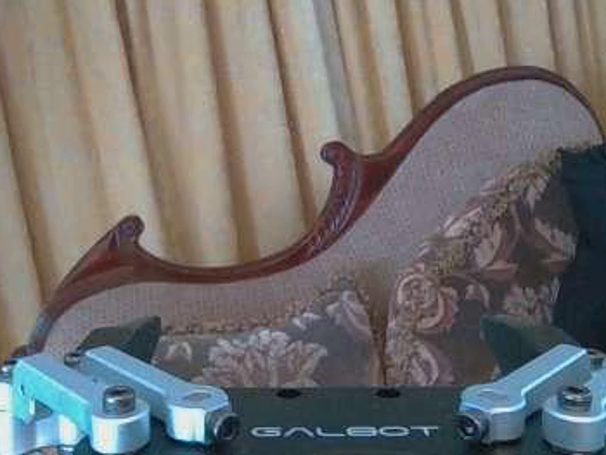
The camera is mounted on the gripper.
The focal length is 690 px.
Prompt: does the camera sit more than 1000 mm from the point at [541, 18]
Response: Yes.

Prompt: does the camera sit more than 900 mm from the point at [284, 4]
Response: Yes.

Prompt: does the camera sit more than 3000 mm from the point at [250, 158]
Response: No.

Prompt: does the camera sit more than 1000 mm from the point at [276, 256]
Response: Yes.

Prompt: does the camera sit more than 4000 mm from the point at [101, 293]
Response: No.

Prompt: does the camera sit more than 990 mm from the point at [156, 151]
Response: Yes.

